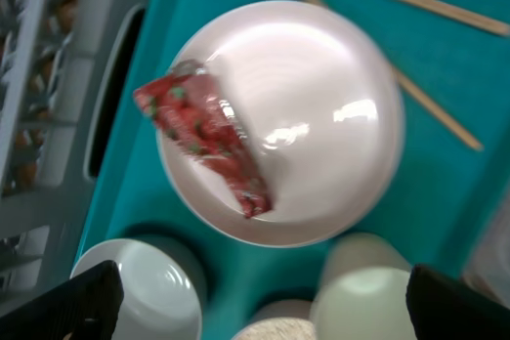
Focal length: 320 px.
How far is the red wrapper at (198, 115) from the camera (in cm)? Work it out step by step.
Physical size ≈ 11.0 cm
Edge pixels: (162, 78), (264, 181)
Apparent size = √((264 - 162)² + (181 - 78)²) = 145 px
Distance = focal length · physical size / apparent size = 320 · 11.0 / 145 = 24.3 cm
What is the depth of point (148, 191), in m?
0.29
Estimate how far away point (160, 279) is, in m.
0.30
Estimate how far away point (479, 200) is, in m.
0.23
